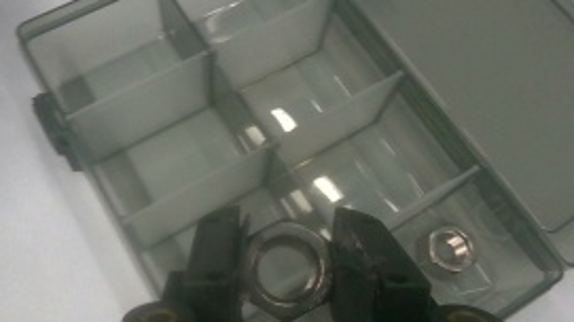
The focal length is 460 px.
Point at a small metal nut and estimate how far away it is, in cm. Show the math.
Position in the image: (452, 251)
Endpoints: (451, 225), (451, 272)
Apparent size = 272 - 225 = 47 px
Physical size ~ 2.0 cm
Distance = focal length * physical size / apparent size = 460 * 2.0 / 47 = 19.6 cm
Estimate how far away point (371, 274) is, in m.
0.075
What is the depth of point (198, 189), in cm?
17.6
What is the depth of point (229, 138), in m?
0.218
